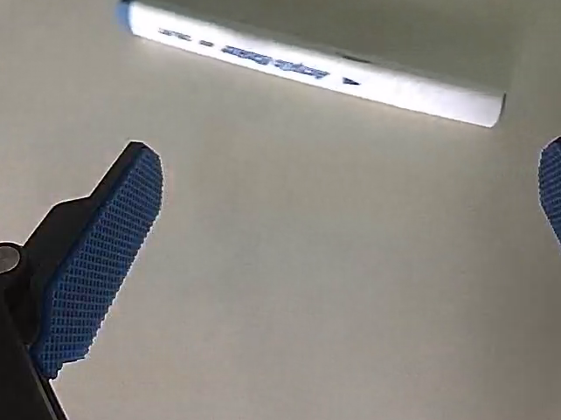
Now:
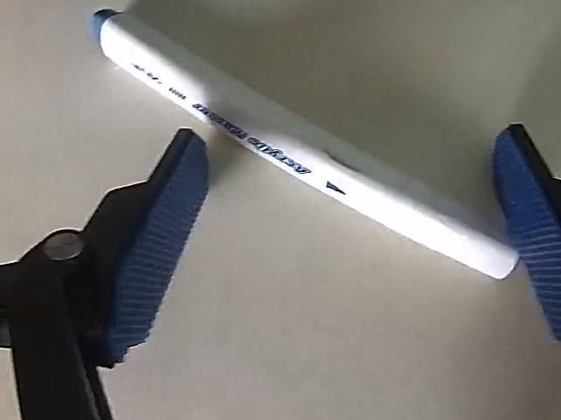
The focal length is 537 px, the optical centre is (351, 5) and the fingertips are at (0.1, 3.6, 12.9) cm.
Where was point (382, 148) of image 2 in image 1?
[381, 51]
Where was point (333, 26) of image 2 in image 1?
out of view
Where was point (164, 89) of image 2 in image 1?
[194, 44]
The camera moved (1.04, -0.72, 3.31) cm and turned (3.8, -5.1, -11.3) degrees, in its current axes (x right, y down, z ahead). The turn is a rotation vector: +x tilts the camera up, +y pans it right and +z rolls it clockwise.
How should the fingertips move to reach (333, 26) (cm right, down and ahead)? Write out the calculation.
Same point in image 1: out of view, so can't triangulate
Estimated depth ≈ 14.0 cm
Right of the camera = (x - centre x) * depth / focal length = (333 - 351) * 14.0 / 537 = -0.5 cm
Down from the camera = (y - centre y) * depth / focal length = (26 - 5) * 14.0 / 537 = 0.5 cm
From the fingertips = (right, down, depth) - fingertips = (-0.5, 0.5, 14.0) - (0.1, 3.6, 12.9) = (-0.6, -3.1, 1.1) cm
Is that point where the fingertips would close? no
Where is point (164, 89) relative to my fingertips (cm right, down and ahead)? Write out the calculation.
Same point in image 1: (194, 44)
Lens distortion: small
Without the rotation = (194, 44) rotated by (-3.8, 5.1, 11.3) degrees = (236, 52)
Parallax in x = 236 - 164 = 72 px
Pixels from centre = 236 - 351 = -115 px
Depth = (focal length * move right - pixels from centre * move ahead) / parallax = (537 * 1.04 - (-115) * 3.31) / 72 = (558.48 - (-380.65)) / 72 = 939.13 / 72 = 13.0 cm
Right of the camera ≈ -4.8 cm
Down from the camera ≈ 2.1 cm
From the fingertips = (right, down, depth) - fingertips = (-4.8, 2.1, 13.0) - (0.1, 3.6, 12.9) = (-4.9, -1.5, 0.1) cm
Is that point where the fingertips would close? maybe
